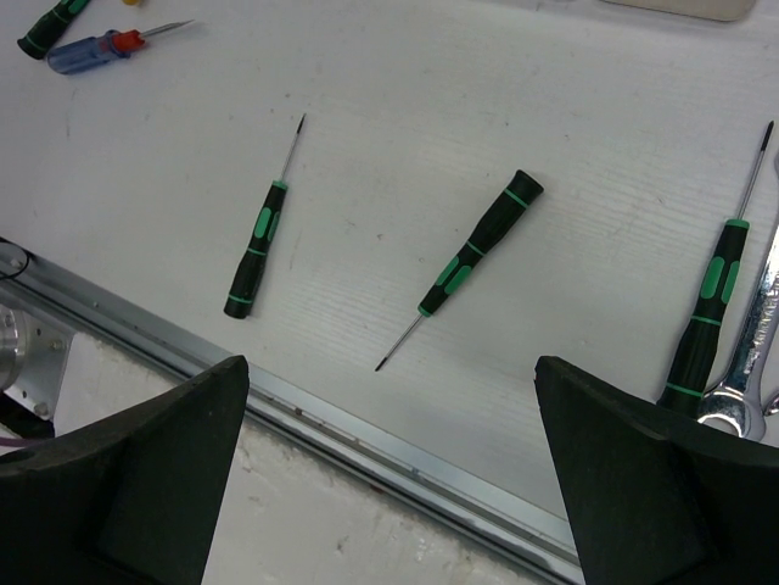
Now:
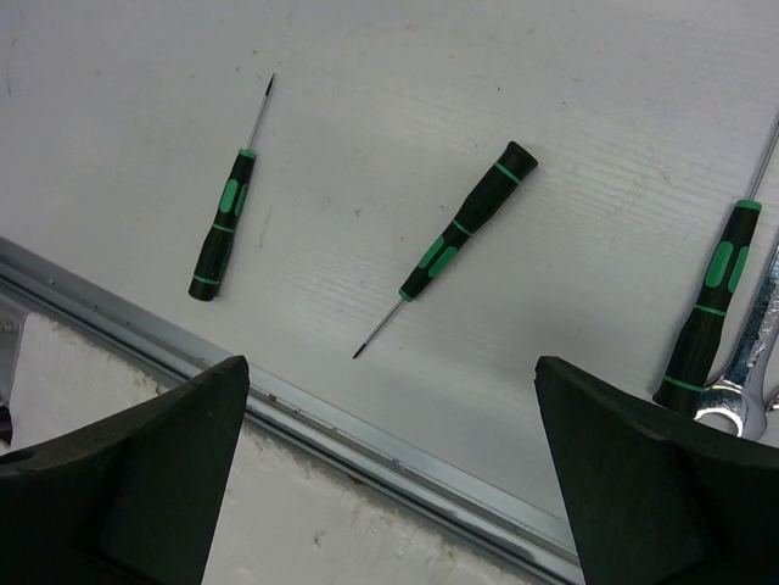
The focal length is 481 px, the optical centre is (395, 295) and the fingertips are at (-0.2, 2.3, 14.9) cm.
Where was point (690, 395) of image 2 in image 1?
[691, 400]
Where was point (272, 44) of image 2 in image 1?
[303, 88]
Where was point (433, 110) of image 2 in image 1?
[448, 143]
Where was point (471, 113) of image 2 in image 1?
[482, 146]
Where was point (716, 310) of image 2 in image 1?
[711, 320]
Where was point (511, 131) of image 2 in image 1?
[519, 160]
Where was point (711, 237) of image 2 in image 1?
[705, 253]
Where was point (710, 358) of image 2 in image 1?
[708, 365]
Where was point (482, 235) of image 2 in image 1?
[494, 255]
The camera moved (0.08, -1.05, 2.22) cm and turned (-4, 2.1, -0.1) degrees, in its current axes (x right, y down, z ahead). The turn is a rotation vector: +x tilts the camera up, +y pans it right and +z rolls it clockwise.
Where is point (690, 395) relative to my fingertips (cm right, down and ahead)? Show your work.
In image 1: (691, 400)
Lens distortion: small
With the camera's turn undone = (691, 400) rotated by (4, -2.1, 0.1) degrees = (664, 364)
Disparity in y = 364 - 395 = -31 px
Pixels from centre = 364 - 295 = 69 px
Depth = (focal length × move down - pixels from centre × move ahead) / disparity = (481 × (-1.05) - 69 × 2.22) / (-31) = (-505.05 - 153.18) / (-31) = -658.23 / (-31) = 21.2 cm
Right of the camera ≈ 13.2 cm
Down from the camera ≈ 4.5 cm
Offset = (right, down, depth) - fingertips = (13.2, 4.5, 21.2) - (-0.2, 2.3, 14.9) = (13.4, 2.2, 6.3) cm
If I closed now, would that point be between the fingertips? no
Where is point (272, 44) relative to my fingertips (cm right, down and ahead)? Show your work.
In image 1: (303, 88)
Lens distortion: small
With the camera's turn undone = (303, 88) rotated by (4, -2.1, 0.1) degrees = (282, 45)
Disparity in x = 282 - 272 = 10 px
Pixels from centre = 282 - 395 = -113 px
Depth = (focal length × move right - pixels from centre × move ahead) / disparity = (481 × 0.08 - (-113) × 2.22) / 10 = (38.48 - (-250.86)) / 10 = 289.34 / 10 = 28.9 cm
Right of the camera ≈ -7.5 cm
Down from the camera ≈ -15.2 cm
Offset = (right, down, depth) - fingertips = (-7.5, -15.2, 28.9) - (-0.2, 2.3, 14.9) = (-7.3, -17.5, 14.0) cm
If I closed now, would that point be between the fingertips? no
